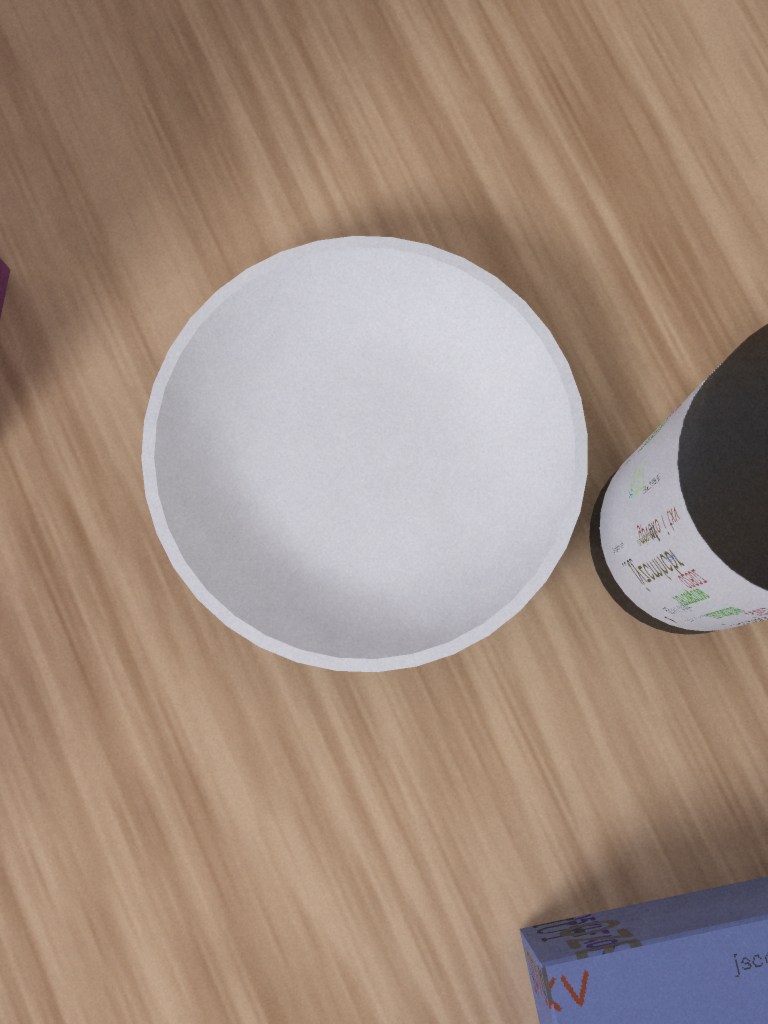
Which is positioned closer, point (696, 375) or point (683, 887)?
point (683, 887)

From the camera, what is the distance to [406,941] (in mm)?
278

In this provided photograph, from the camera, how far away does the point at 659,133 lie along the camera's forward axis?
31.2 cm

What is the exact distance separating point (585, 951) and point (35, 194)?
0.758 feet

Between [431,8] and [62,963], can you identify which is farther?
[431,8]

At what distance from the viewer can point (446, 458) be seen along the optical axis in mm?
294

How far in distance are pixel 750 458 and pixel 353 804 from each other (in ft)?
0.477

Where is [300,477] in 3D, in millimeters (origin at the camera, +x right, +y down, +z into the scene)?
(-21, -9, 293)

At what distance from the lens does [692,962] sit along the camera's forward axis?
0.240m

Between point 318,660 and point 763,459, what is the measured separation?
0.405ft

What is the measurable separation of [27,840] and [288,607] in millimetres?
85

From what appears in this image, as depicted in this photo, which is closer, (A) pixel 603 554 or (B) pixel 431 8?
(A) pixel 603 554

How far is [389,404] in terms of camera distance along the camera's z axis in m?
0.296

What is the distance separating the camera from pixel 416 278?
28.9cm

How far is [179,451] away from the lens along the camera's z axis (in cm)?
28.3

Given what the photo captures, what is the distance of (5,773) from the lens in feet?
0.934

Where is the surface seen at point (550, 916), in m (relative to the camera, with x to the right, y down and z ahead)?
(0.040, 0.097, 0.279)
